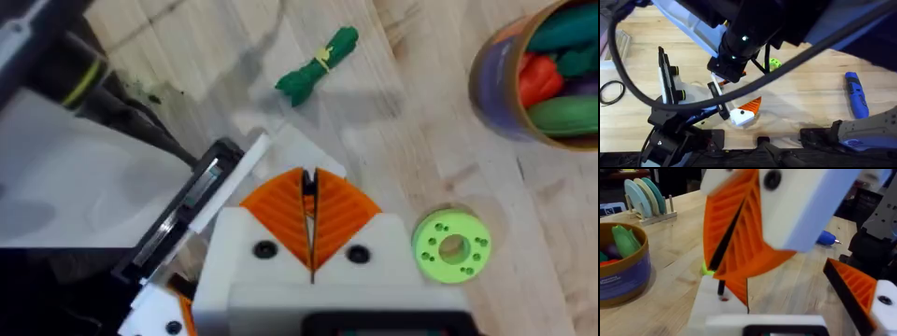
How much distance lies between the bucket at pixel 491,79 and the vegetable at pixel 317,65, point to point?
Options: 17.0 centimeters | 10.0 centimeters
17.0 centimeters

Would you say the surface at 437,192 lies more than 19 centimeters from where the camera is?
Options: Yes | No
Yes

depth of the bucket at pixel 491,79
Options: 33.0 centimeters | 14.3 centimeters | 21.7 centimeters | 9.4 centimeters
33.0 centimeters

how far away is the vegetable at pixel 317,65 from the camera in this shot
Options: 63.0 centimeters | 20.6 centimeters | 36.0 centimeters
36.0 centimeters

